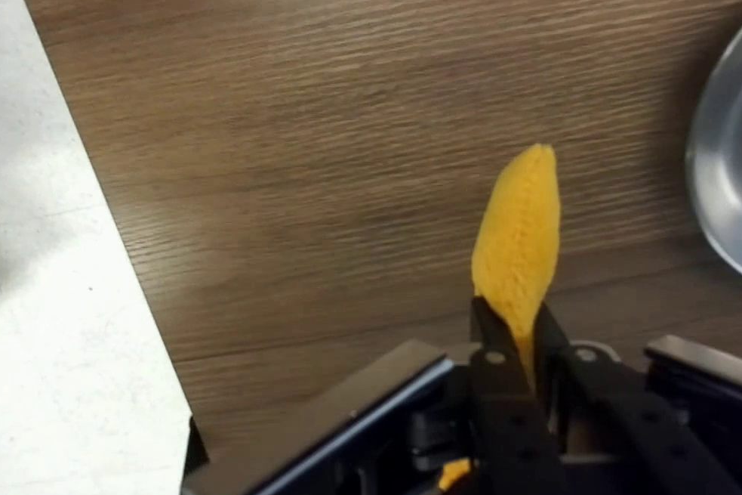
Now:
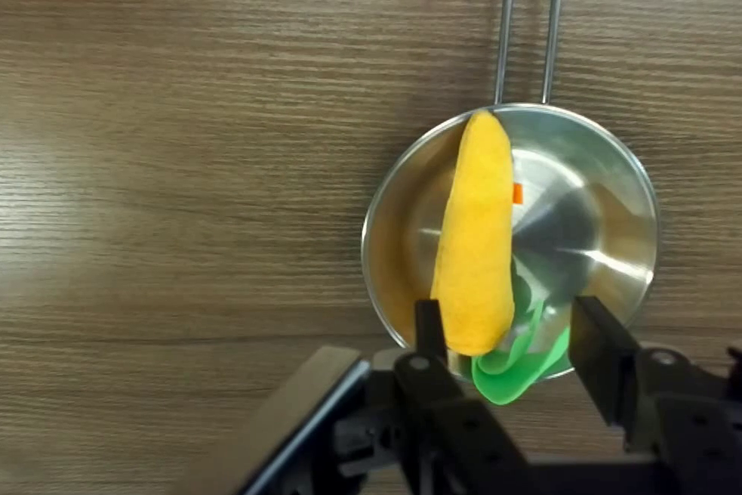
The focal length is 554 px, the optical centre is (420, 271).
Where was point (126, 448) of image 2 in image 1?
hidden
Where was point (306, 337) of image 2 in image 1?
[599, 285]
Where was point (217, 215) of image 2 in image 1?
[493, 166]
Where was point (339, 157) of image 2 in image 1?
[631, 64]
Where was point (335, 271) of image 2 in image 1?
[630, 202]
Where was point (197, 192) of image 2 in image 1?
[470, 143]
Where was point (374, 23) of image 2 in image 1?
out of view
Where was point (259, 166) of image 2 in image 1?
[538, 97]
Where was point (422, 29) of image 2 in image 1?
out of view
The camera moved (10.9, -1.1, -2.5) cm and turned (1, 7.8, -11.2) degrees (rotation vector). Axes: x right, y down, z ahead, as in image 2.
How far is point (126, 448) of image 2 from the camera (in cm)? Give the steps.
In image 1: hidden, so can't triangulate
Depth by eye ≈ 33.7 cm
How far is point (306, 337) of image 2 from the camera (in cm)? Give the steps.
In image 1: (599, 285)
Lens distortion: small
With the camera's turn undone = (599, 285) rotated by (-1, -7.8, 11.2) degrees = (513, 320)
Parallax in x = 513 - 306 = 207 px
Pixels from centre = 513 - 420 = 93 px
Depth = (focal length * move right - pixels from centre * move ahead) / parallax = (554 * 10.9 - 93 * (-2.5)) / 207 = (6038.6 - (-232.5)) / 207 = 6271.1 / 207 = 30.3 cm
